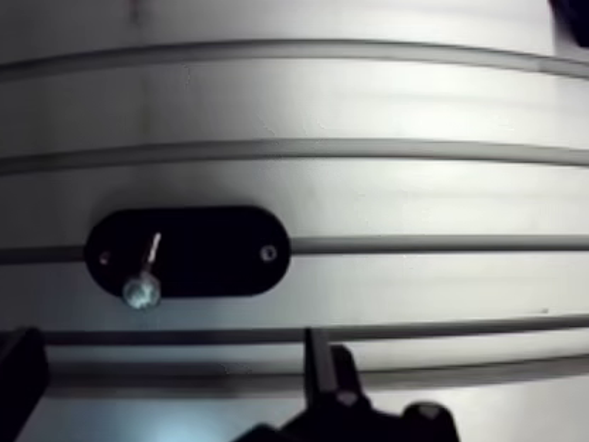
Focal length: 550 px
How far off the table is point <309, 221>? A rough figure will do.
~0 millimeters
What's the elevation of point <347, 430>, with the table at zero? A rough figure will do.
~171 millimeters
